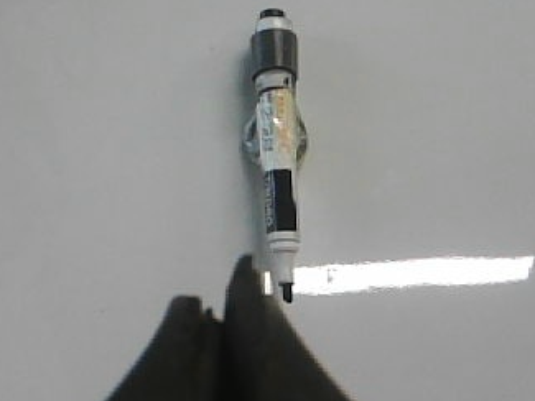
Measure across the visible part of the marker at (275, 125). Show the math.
Actual size: about 12.6 cm
Endpoints: (275, 9), (275, 288)
Size in pixels = 288 - 9 = 279 px
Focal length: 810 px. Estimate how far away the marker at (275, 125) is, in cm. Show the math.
Depth = focal length * actual size / size in pixels = 810 * 12.6 / 279 = 36.6 cm
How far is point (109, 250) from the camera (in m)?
0.371
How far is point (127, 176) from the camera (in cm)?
37.7
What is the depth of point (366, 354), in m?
0.365
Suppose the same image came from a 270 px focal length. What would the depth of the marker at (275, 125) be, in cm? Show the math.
Depth = focal length * actual size / size in pixels = 270 * 12.6 / 279 = 12.2 cm
